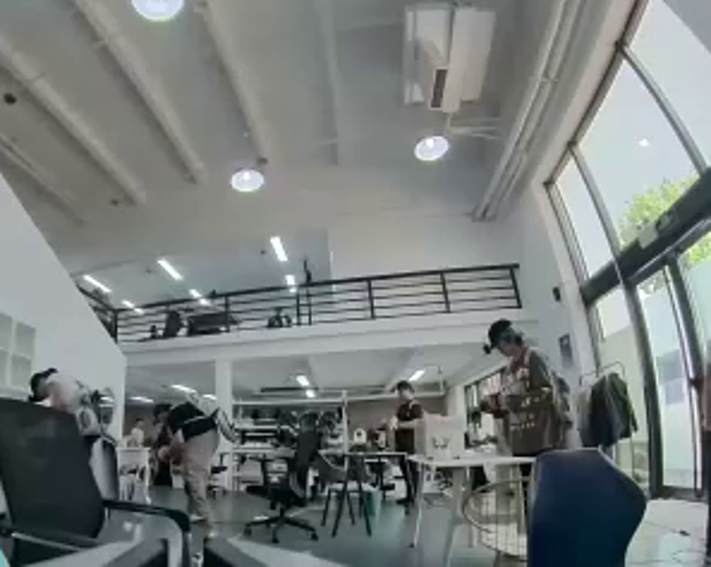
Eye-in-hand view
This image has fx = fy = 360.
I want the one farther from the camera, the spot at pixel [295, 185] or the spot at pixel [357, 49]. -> spot at pixel [295, 185]
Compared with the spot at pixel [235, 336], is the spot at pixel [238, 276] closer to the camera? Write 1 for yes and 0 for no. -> 0
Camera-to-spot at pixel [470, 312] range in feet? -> 18.6
